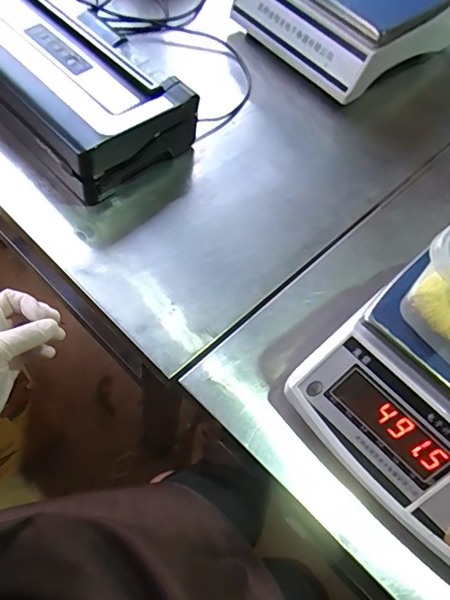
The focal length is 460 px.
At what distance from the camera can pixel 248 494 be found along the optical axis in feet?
1.878

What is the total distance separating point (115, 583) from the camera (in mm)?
404

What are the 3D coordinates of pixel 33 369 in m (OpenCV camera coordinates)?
(-0.466, 0.171, 1.057)

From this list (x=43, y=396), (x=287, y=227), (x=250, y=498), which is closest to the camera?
(x=250, y=498)

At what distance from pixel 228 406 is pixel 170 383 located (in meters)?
0.071

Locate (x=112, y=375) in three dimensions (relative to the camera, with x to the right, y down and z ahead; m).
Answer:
(-0.270, 0.184, 1.064)

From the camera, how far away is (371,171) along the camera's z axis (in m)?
0.734

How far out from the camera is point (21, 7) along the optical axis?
0.736 meters

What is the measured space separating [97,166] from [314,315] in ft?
1.077

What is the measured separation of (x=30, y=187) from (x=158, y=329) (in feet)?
1.541

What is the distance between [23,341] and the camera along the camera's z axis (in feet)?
1.174

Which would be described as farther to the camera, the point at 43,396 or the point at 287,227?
the point at 43,396

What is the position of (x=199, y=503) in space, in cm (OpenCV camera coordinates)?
(-2.9, 23.1, 49.9)

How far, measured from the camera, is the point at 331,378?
0.486 metres

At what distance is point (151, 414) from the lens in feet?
3.202

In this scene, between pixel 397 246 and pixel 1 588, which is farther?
pixel 397 246

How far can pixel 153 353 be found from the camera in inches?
20.78

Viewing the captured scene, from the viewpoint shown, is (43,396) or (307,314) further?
(43,396)

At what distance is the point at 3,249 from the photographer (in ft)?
3.916

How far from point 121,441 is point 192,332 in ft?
1.786

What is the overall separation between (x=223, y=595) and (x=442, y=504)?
230 millimetres

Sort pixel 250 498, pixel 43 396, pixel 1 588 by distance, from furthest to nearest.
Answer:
pixel 43 396 → pixel 250 498 → pixel 1 588
